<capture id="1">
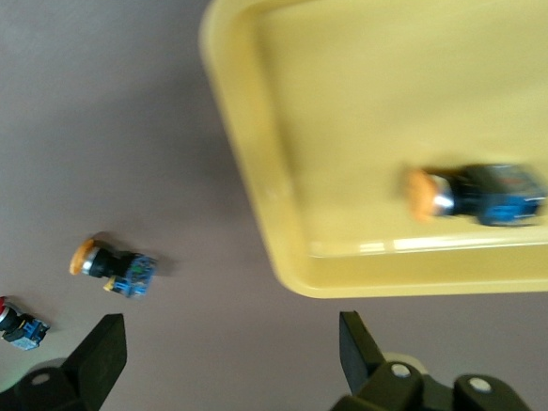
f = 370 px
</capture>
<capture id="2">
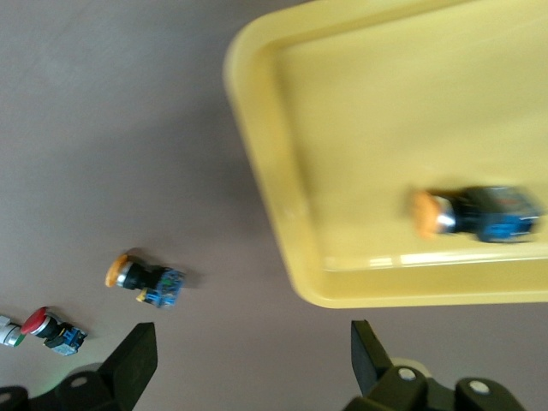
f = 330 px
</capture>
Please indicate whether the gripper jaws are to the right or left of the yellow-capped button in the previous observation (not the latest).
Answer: left
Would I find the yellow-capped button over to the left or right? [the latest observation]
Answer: right
